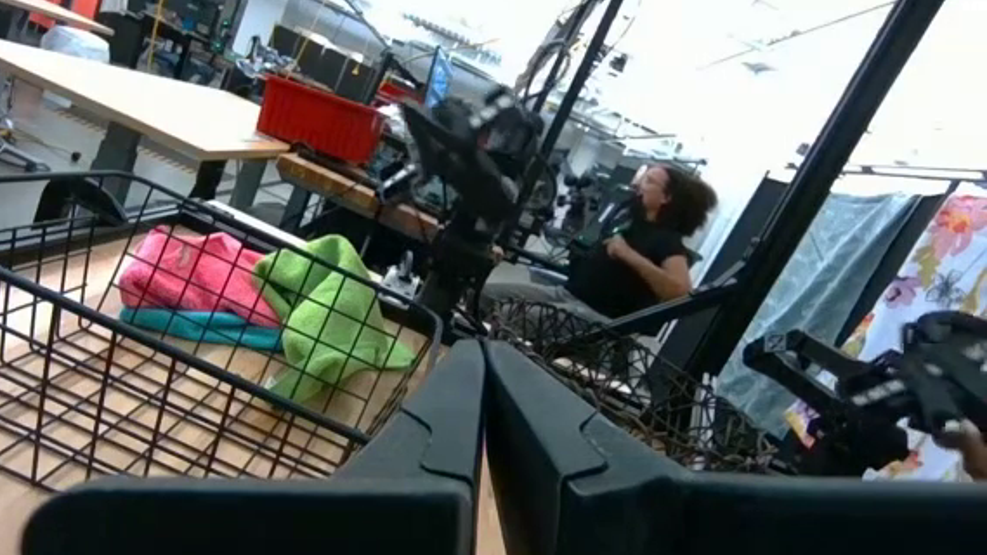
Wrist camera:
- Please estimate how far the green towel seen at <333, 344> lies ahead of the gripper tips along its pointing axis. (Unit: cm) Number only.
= 33
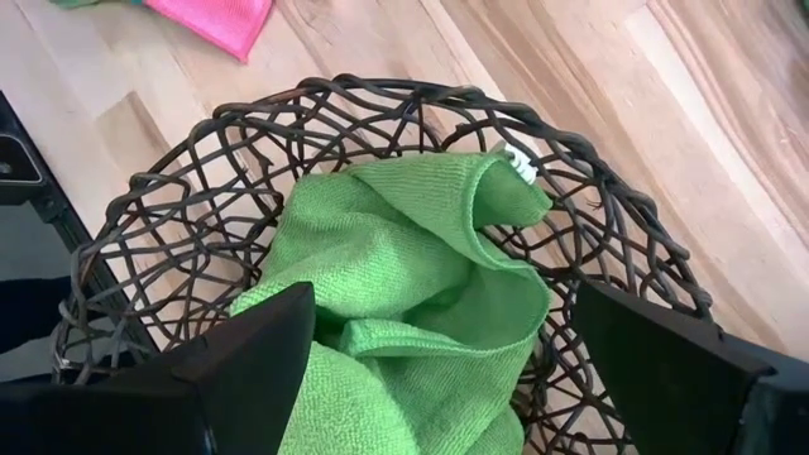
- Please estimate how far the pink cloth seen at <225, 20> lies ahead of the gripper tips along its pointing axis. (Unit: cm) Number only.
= 23
